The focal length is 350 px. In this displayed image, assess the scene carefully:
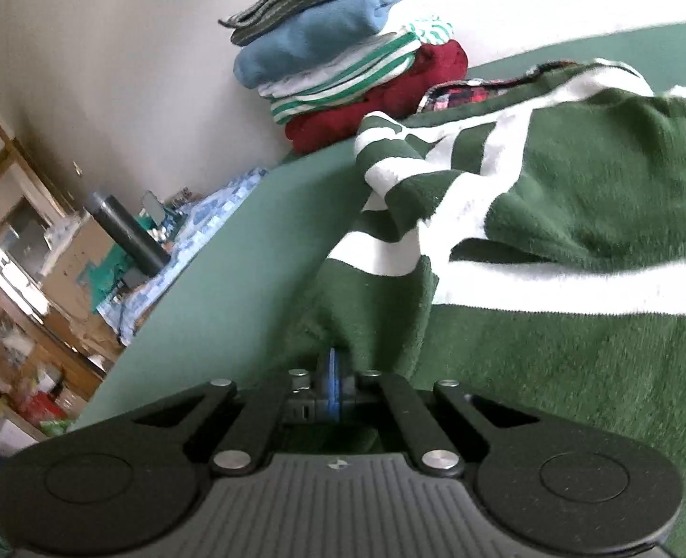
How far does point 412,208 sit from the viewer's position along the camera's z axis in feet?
0.587

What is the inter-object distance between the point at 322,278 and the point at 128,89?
3.162 feet

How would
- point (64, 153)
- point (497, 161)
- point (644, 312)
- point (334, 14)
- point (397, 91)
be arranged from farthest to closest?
1. point (64, 153)
2. point (397, 91)
3. point (334, 14)
4. point (497, 161)
5. point (644, 312)

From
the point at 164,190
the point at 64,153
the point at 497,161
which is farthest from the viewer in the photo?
the point at 64,153

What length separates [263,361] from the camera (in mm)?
211

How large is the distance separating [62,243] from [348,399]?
149.1 cm

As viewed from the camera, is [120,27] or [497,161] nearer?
[497,161]

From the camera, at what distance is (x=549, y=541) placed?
3.5 cm

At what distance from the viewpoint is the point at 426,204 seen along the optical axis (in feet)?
0.565

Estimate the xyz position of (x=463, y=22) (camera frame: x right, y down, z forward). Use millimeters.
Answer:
(166, -349, 372)

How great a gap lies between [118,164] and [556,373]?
1.454 m

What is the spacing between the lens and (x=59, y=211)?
1.391 meters

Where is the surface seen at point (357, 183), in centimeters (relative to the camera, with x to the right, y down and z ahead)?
(1.4, -8.9, 32.5)

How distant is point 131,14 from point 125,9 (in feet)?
0.088

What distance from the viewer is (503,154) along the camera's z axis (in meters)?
0.182

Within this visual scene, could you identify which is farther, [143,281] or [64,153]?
[64,153]

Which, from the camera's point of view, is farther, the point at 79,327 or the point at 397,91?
the point at 79,327

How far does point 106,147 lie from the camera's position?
105.6 centimetres

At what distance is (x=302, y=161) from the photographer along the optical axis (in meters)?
0.485

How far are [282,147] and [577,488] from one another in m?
0.768

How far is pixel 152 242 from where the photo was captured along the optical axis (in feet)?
1.917

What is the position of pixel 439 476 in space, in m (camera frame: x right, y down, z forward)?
(0.017, 0.035, 0.054)

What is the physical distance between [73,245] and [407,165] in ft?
4.530
